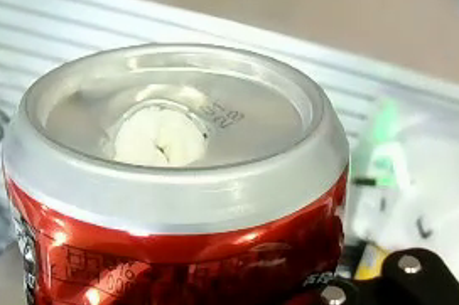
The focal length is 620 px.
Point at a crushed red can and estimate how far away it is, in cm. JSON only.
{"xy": [174, 243], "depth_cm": 9.6}
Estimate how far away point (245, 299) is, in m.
0.101
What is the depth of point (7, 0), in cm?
77.6
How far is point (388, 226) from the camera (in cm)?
77.4
